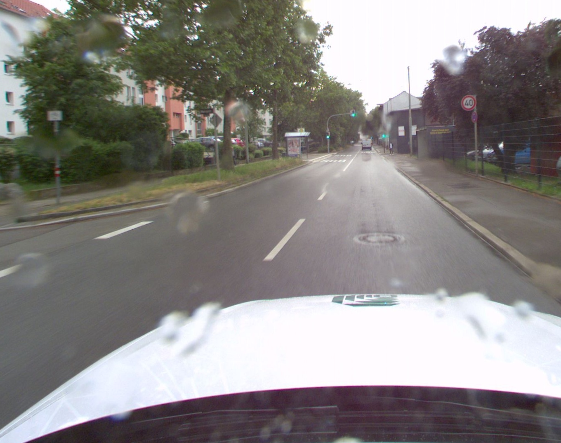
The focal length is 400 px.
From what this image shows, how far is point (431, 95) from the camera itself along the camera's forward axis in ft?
62.4

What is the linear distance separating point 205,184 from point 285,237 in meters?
7.75

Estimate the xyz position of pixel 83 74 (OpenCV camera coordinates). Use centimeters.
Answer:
(-1070, -821, 2368)

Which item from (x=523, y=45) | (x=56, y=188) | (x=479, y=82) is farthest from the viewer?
(x=56, y=188)

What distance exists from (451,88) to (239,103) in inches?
507

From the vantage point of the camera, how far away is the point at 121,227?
9134 millimetres

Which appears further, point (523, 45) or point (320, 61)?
point (320, 61)

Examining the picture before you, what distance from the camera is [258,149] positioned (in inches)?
1917

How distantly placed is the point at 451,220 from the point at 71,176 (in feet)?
52.2

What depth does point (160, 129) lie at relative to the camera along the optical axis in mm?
25610

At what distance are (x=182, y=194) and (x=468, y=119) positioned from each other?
12595 mm

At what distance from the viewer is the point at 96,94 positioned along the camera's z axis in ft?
72.2

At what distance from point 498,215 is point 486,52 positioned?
1115 cm

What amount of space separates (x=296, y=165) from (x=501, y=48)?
16.1m

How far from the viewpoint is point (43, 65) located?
2235 cm

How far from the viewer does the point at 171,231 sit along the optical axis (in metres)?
8.11

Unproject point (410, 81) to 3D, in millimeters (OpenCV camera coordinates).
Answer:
(12171, -12778, 34692)

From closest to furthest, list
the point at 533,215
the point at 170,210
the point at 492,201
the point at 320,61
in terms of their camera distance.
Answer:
the point at 533,215
the point at 492,201
the point at 170,210
the point at 320,61

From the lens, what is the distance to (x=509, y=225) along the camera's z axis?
623cm

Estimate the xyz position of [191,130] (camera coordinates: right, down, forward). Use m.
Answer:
(-16.16, -16.90, 77.66)

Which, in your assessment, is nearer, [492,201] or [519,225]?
[519,225]

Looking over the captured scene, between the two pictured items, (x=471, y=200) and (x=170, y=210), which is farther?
(x=170, y=210)

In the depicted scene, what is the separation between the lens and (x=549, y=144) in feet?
51.9
